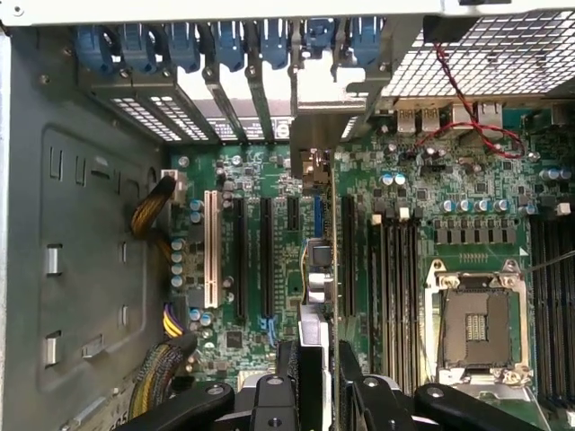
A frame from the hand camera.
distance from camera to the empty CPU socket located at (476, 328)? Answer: It's roughly 26cm from the lens.
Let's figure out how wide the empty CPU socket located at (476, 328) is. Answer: I'd say 5cm.
